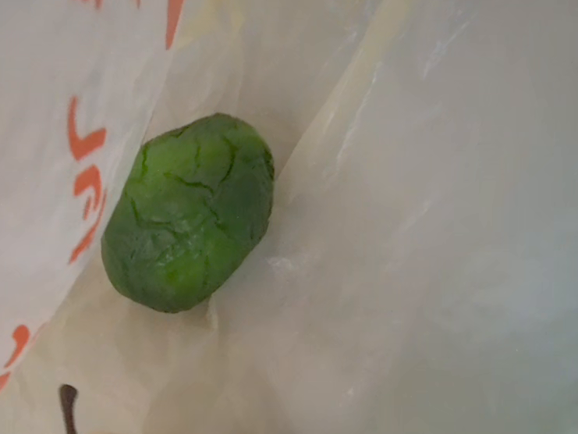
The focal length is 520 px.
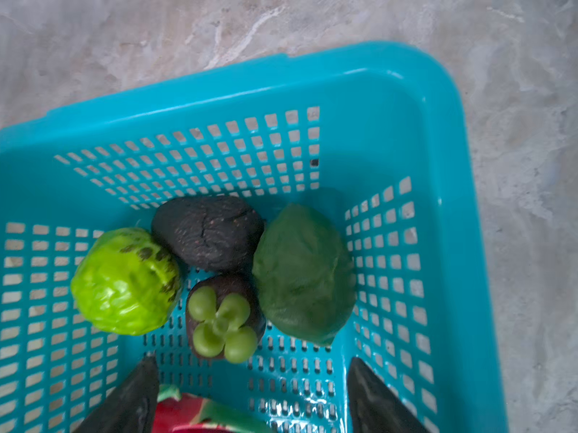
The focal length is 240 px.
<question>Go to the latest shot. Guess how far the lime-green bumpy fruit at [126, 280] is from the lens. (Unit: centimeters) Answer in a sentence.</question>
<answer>It's roughly 14.6 centimetres from the lens.</answer>
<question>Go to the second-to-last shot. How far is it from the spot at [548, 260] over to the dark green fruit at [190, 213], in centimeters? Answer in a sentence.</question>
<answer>The distance is about 12.9 centimetres.</answer>
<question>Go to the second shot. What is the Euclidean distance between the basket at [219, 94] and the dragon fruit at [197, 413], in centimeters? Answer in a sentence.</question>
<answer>I get 17.4 centimetres.</answer>
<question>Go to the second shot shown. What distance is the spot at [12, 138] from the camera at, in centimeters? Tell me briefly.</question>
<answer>Close to 12.6 centimetres.</answer>
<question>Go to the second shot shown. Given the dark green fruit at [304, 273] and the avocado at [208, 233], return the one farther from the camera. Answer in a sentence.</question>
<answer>The avocado is deeper.</answer>
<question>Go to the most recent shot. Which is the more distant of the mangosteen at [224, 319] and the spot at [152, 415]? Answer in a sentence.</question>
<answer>I'd go with the mangosteen at [224, 319].</answer>
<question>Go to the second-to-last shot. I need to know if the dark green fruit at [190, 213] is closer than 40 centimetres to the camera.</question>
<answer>Yes</answer>
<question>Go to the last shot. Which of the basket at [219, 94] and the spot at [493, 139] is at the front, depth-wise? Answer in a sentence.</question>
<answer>The closer one is the basket at [219, 94].</answer>
